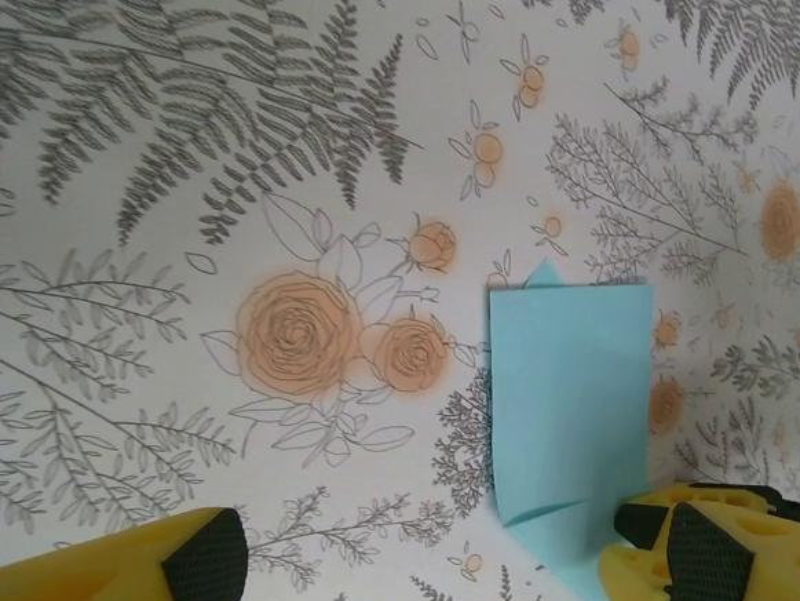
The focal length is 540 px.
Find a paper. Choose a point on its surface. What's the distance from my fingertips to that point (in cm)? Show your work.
Where the fingertips would meet: at (455, 528), depth ~ 9.4 cm
Paper: at (570, 345), depth ~ 23.2 cm
Forward = object depth - fingertip depth = 23.2 - 9.4 = 13.8 cm
Right of the fingertips ~ 5.2 cm
Down from the fingertips ~ -2.8 cm
Distance = sqrt(forward**2 + right**2 + down**2) = sqrt(13.8**2 + 5.2**2 + (-2.8)**2) = 15.0 cm
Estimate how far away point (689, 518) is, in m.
0.086
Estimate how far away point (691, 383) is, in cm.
28.1
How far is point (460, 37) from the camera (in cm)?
19.3
